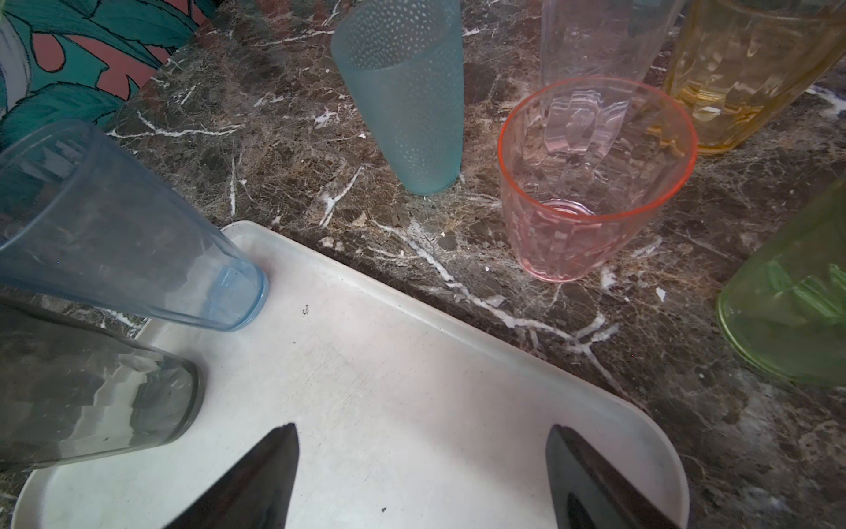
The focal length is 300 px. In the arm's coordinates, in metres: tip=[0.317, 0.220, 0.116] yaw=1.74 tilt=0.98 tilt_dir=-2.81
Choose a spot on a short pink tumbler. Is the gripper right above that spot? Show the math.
Short pink tumbler: at (597, 142)
Spot straight below the gripper: (454, 444)
Error right in the image ≈ 0.102 m
Error up in the image ≈ 0.145 m
Image right, in the arm's axes = (cos(yaw), sin(yaw)) = (cos(1.74), sin(1.74)) = (-0.168, 0.986)
Image up, in the arm's axes = (-sin(yaw), cos(yaw)) = (-0.986, -0.168)
Move = error right * image right + error up * image up = 0.102 * (-0.168, 0.986) + 0.145 * (-0.986, -0.168) = (-0.160, 0.076) m
New position = tip + move = (0.317, 0.220) + (-0.160, 0.076) = (0.157, 0.296) m
Length of the move = sqrt((-0.160)^2 + 0.076^2) = 0.177 m
Lined up (within 0.02 m)? 0.177 >= 0.02, so no
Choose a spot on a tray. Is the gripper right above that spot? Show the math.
Tray: at (424, 410)
Spot straight below the gripper: (454, 444)
Error right in the image ≈ -0.018 m
Error up in the image ≈ 0.018 m
Image right, in the arm's axes = (cos(yaw), sin(yaw)) = (cos(1.74), sin(1.74)) = (-0.168, 0.986)
Image up, in the arm's axes = (-sin(yaw), cos(yaw)) = (-0.986, -0.168)
Move = error right * image right + error up * image up = -0.018 * (-0.168, 0.986) + 0.018 * (-0.986, -0.168) = (-0.015, -0.021) m
New position = tip + move = (0.317, 0.220) + (-0.015, -0.021) = (0.302, 0.199) m
Length of the move = sqrt((-0.015)^2 + (-0.021)^2) = 0.026 m
Lined up (within 0.02 m)? 0.026 >= 0.02, so no
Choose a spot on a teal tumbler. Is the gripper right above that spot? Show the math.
Teal tumbler: at (395, 41)
Spot straight below the gripper: (454, 444)
Error right in the image ≈ -0.012 m
Error up in the image ≈ 0.225 m
Image right, in the arm's axes = (cos(yaw), sin(yaw)) = (cos(1.74), sin(1.74)) = (-0.168, 0.986)
Image up, in the arm's axes = (-sin(yaw), cos(yaw)) = (-0.986, -0.168)
Move = error right * image right + error up * image up = -0.012 * (-0.168, 0.986) + 0.225 * (-0.986, -0.168) = (-0.220, -0.050) m
New position = tip + move = (0.317, 0.220) + (-0.220, -0.050) = (0.097, 0.170) m
Length of the move = sqrt((-0.220)^2 + (-0.050)^2) = 0.226 m
Lined up (within 0.02 m)? 0.226 >= 0.02, so no
